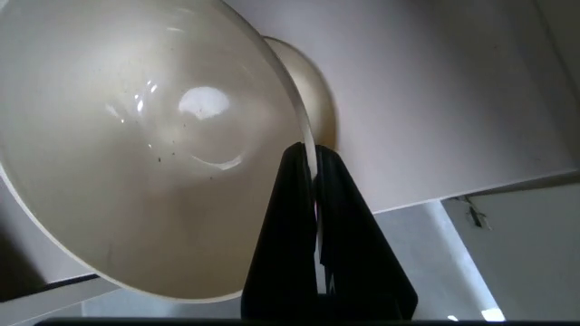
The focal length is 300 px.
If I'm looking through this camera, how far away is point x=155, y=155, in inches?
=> 7.2
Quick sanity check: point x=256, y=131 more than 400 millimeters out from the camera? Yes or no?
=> no
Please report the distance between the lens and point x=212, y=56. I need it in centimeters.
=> 15.6
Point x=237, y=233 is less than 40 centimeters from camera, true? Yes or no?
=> yes
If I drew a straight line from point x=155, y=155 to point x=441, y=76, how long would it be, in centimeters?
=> 19.3
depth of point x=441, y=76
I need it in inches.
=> 7.8
